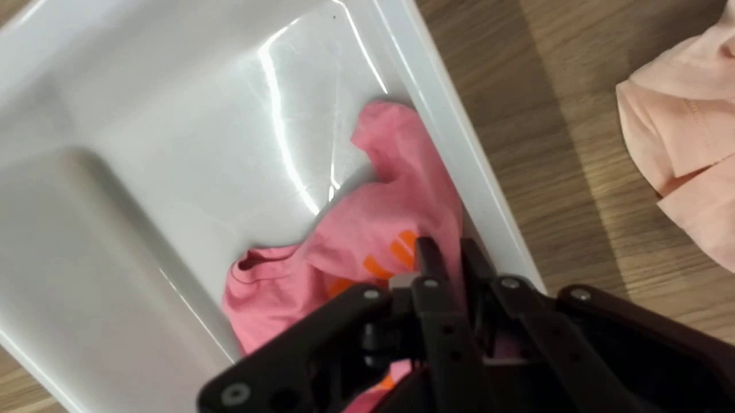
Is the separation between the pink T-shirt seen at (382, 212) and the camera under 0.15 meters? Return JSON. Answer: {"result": false}
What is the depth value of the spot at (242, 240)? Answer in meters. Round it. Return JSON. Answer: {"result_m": 0.30}
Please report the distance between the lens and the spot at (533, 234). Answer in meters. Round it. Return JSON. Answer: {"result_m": 0.26}
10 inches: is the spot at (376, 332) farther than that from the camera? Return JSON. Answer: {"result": false}
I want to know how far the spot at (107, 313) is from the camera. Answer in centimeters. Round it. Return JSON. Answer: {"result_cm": 26}
